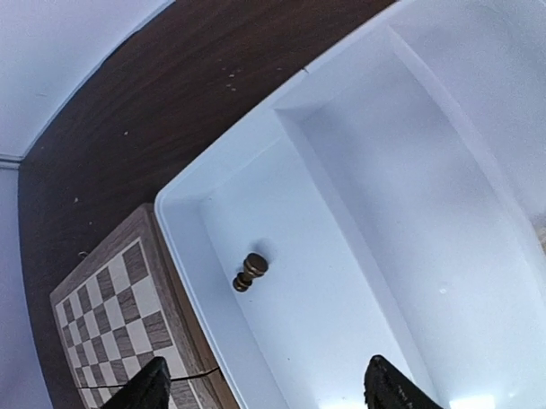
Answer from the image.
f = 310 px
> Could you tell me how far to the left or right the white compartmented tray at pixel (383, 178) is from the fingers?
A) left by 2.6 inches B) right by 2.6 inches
B
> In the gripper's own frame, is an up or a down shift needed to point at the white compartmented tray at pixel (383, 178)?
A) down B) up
B
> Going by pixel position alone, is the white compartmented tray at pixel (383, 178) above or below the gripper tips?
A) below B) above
B
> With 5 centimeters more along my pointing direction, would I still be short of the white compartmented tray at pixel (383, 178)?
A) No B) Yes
B
